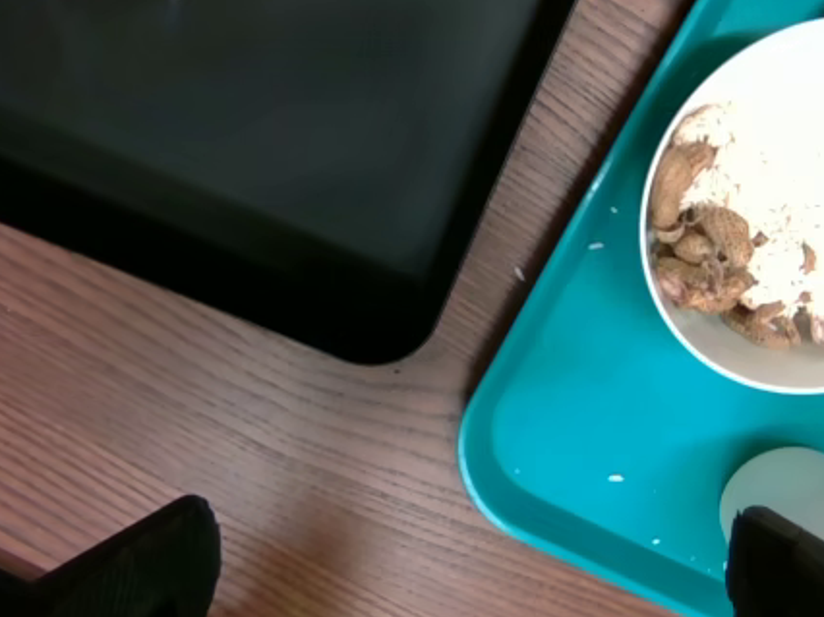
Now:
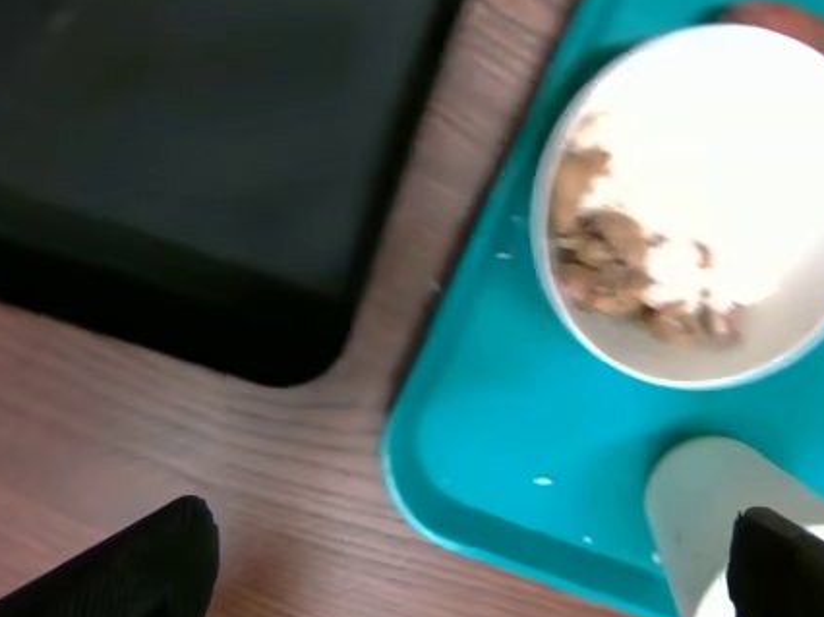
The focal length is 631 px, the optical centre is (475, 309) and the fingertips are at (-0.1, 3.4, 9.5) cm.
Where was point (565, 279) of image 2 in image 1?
[661, 272]
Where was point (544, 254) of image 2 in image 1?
[643, 246]
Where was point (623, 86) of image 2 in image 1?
[742, 76]
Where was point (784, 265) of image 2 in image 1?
out of view
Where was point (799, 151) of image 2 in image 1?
out of view
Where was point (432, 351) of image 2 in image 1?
[514, 339]
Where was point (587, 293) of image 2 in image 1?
[682, 287]
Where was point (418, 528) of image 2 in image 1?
[486, 516]
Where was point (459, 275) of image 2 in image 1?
[549, 264]
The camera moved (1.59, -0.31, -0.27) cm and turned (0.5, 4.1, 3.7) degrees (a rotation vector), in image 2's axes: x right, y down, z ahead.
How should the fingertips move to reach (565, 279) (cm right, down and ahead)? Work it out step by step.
In image 1: (661, 272)
Lens distortion: small
Without the rotation = (661, 272) rotated by (-0.5, -4.1, -3.7) degrees = (610, 268)
Disparity in x = 610 - 565 = 45 px
Pixels from centre = 610 - 475 = 135 px
Depth = (focal length * move right - pixels from centre * move ahead) / disparity = (631 * 1.59 - 135 * (-0.27)) / 45 = (1003.29 - (-36.45)) / 45 = 1039.74 / 45 = 23.1 cm
Right of the camera = (x - centre x) * depth / focal length = (565 - 475) * 23.1 / 631 = 3.3 cm
Down from the camera = (y - centre y) * depth / focal length = (279 - 309) * 23.1 / 631 = -1.1 cm
Offset = (right, down, depth) - fingertips = (3.3, -1.1, 23.1) - (-0.1, 3.4, 9.5) = (3.4, -4.5, 13.6) cm
Between the fingers? no
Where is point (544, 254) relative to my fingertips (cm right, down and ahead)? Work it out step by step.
In image 1: (643, 246)
Lens distortion: small
Without the rotation = (643, 246) rotated by (-0.5, -4.1, -3.7) degrees = (591, 243)
Disparity in x = 591 - 544 = 47 px
Pixels from centre = 591 - 475 = 116 px
Depth = (focal length * move right - pixels from centre * move ahead) / disparity = (631 * 1.59 - 116 * (-0.27)) / 47 = (1003.29 - (-31.32)) / 47 = 1034.61 / 47 = 22.0 cm
Right of the camera = (x - centre x) * depth / focal length = (544 - 475) * 22.0 / 631 = 2.4 cm
Down from the camera = (y - centre y) * depth / focal length = (254 - 309) * 22.0 / 631 = -1.9 cm
Offset = (right, down, depth) - fingertips = (2.4, -1.9, 22.0) - (-0.1, 3.4, 9.5) = (2.5, -5.3, 12.5) cm
Between the fingers? no
